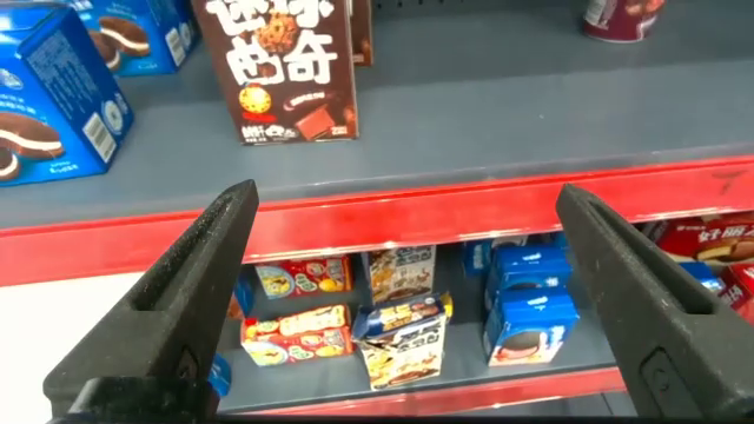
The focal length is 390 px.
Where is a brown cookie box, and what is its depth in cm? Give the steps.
Position in the image: (283, 65)
Edge pixels: (216, 73), (353, 65)
Span in pixels = √((353 − 216)² + (73 − 65)²) = 137 px
Actual span ≈ 8.9 cm
Distance from the camera = focal length × actual span ÷ span in pixels = 390 × 8.9 ÷ 137 = 25.3 cm
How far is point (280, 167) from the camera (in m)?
0.267
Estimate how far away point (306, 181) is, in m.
0.256
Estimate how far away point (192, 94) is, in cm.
33.6
